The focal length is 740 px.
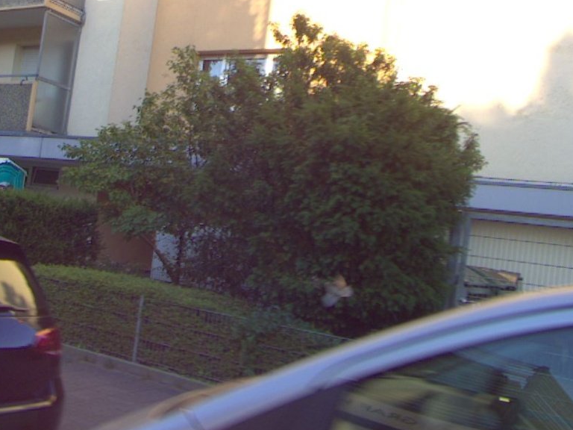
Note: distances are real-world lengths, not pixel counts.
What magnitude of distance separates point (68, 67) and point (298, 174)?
34.7ft

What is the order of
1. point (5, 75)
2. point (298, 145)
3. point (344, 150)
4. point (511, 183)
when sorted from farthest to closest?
1. point (5, 75)
2. point (511, 183)
3. point (298, 145)
4. point (344, 150)

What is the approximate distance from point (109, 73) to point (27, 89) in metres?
1.80

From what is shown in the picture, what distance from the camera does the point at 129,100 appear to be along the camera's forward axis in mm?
16043

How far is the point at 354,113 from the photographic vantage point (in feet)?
23.6

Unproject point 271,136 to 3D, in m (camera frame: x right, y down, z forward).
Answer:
(-0.16, -0.75, 7.40)

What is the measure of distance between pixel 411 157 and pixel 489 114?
754 centimetres

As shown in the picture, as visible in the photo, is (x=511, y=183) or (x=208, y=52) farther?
(x=208, y=52)

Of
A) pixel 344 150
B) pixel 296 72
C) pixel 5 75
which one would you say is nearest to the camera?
pixel 344 150

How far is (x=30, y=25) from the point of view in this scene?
16471 millimetres

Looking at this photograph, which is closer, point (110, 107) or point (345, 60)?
point (345, 60)

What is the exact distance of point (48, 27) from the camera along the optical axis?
1529cm

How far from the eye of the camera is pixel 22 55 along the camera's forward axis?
17.3 meters

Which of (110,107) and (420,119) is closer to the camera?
(420,119)

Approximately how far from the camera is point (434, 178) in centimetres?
711

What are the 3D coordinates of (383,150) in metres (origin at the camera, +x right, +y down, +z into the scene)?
(0.86, -0.57, 6.87)

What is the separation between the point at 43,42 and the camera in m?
16.8

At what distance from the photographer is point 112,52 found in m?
15.6

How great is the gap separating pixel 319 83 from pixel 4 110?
878 centimetres

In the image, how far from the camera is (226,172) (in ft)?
24.5

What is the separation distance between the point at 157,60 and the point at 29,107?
316cm

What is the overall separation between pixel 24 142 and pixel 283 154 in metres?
9.23

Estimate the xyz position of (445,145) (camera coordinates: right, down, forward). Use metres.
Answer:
(1.59, -0.69, 7.77)
